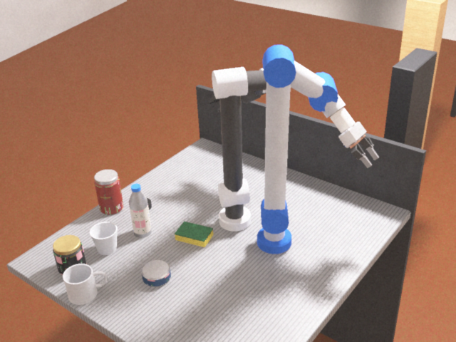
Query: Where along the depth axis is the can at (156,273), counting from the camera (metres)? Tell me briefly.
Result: Approximately 1.67 metres.
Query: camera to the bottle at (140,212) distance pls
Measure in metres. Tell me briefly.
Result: I'd estimate 1.81 metres.
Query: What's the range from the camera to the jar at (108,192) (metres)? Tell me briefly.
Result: Roughly 1.92 metres from the viewpoint.
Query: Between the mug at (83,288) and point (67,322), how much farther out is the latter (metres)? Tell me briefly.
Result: It's 1.02 metres deeper.
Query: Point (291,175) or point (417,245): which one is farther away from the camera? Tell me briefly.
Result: Farther: point (417,245)
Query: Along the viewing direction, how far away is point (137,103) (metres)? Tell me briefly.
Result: 4.52 metres.
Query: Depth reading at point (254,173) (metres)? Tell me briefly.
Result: Around 2.16 metres.
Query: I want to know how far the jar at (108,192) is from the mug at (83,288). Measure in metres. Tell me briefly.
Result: I get 0.41 metres.
